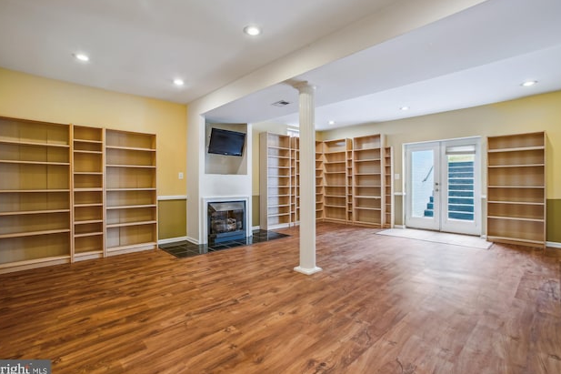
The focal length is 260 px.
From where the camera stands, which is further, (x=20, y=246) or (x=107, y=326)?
(x=20, y=246)

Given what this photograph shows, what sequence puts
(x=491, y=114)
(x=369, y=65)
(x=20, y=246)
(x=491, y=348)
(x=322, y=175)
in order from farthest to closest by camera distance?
(x=322, y=175)
(x=491, y=114)
(x=20, y=246)
(x=369, y=65)
(x=491, y=348)

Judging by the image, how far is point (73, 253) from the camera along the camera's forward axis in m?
3.90

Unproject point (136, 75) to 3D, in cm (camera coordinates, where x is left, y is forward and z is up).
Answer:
(211, 381, 164)

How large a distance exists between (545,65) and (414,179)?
337 cm

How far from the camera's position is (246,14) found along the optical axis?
8.05 feet

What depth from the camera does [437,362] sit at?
1.73m

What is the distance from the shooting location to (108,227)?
4.19 meters

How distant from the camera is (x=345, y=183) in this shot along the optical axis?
24.8ft

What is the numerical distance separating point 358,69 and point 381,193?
14.6 feet

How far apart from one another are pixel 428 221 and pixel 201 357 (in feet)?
20.1

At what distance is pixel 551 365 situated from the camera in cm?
171

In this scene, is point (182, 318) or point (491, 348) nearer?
point (491, 348)

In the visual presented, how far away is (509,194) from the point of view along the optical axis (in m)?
5.10

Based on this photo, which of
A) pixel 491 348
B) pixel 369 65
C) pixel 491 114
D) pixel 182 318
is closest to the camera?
pixel 491 348

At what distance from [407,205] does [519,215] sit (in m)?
2.13

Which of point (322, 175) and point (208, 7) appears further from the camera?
point (322, 175)

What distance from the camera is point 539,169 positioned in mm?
4817

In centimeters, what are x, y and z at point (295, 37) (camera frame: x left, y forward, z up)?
(-17, 287, 164)

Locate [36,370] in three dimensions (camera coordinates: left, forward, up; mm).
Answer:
(1547, 1652, -1165)

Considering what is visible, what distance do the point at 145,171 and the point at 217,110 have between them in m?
1.75

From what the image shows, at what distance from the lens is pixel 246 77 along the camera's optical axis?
3.85m

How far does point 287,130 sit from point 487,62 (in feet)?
16.0
